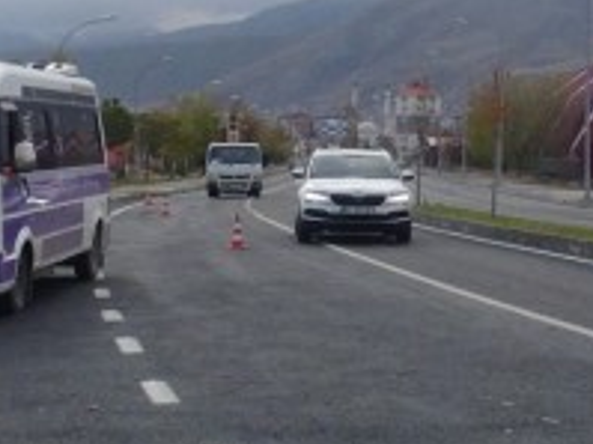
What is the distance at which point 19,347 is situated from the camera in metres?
13.2

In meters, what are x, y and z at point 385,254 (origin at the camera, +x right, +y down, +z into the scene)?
(1.37, 0.51, 25.30)

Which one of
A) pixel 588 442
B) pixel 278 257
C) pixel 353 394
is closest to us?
pixel 588 442

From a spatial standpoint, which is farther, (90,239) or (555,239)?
(555,239)

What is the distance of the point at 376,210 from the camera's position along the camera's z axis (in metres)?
27.8

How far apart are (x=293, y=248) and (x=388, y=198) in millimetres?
2139

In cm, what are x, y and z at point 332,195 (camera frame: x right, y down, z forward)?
(61, -45, 2798)

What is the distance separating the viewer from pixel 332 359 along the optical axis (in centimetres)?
1197

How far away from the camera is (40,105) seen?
17.3 meters

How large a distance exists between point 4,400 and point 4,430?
112 cm

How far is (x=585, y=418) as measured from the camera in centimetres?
912

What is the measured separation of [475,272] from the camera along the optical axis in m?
21.4

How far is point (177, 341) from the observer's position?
13393mm

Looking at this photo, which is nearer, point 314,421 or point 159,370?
point 314,421

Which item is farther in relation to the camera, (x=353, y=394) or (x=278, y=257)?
(x=278, y=257)

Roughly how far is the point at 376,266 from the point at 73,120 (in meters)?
5.11

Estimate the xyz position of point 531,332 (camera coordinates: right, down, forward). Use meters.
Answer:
(1.98, 0.94, 13.75)

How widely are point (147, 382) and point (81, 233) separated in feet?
28.4

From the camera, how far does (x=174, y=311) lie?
52.5ft

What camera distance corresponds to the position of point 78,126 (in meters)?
19.5

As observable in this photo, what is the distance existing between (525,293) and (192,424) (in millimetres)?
9315

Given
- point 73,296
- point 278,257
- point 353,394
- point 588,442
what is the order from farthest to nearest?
point 278,257 > point 73,296 > point 353,394 > point 588,442

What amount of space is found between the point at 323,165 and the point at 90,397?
19.7 m
